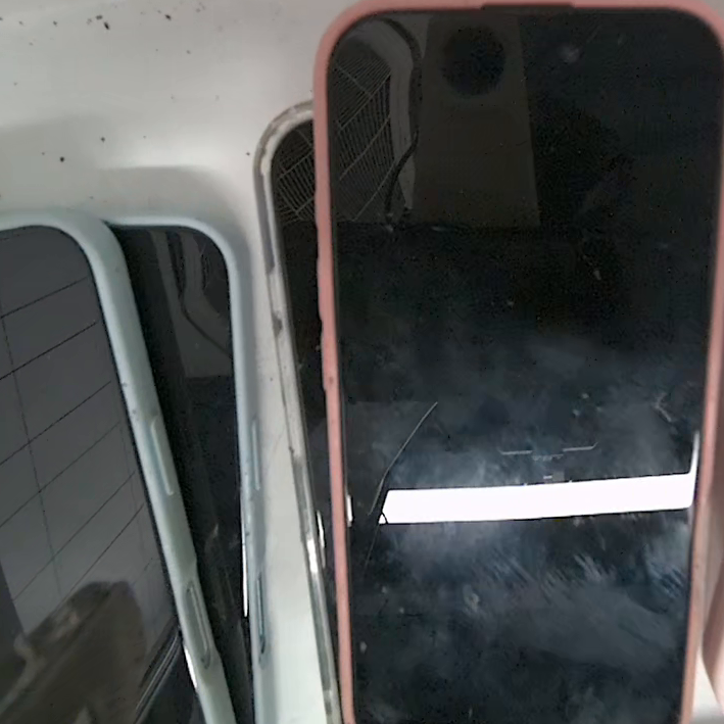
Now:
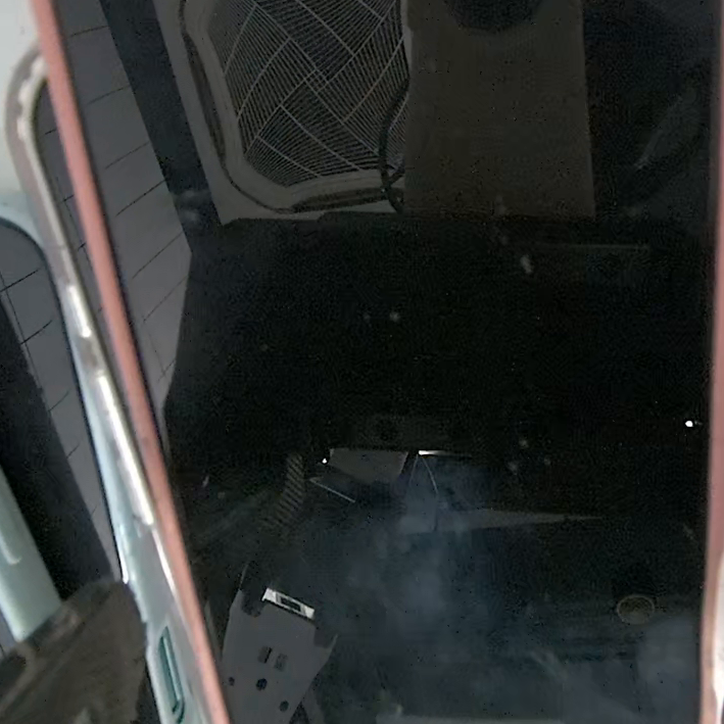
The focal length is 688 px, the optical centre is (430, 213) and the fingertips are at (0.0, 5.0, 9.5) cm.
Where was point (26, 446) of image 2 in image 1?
[176, 405]
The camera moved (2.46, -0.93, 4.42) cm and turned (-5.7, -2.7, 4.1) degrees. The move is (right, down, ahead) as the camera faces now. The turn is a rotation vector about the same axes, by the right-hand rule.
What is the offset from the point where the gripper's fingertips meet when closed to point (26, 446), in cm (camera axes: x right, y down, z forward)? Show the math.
In image 1: (176, 405)
Lens distortion: small
With the camera's turn undone = (176, 405) rotated by (5.7, 2.7, -4.1) degrees = (229, 346)
Shift in x = 229 - 26 = 203 px
Pixels from centre = 229 - 430 = -201 px
Depth = (focal length * move right - pixels from centre * move ahead) / shift = (688 * 2.46 - (-201) * 4.42) / 203 = (1692.48 - (-888.42)) / 203 = 2580.9 / 203 = 12.7 cm
Right of the camera: about -7.5 cm
Down from the camera: about 4.1 cm
From the fingertips = (right, down, depth) - fingertips = (-7.5, 4.1, 12.7) - (0.0, 5.0, 9.5) = (-7.5, -0.9, 3.2) cm
Between the fingers? no
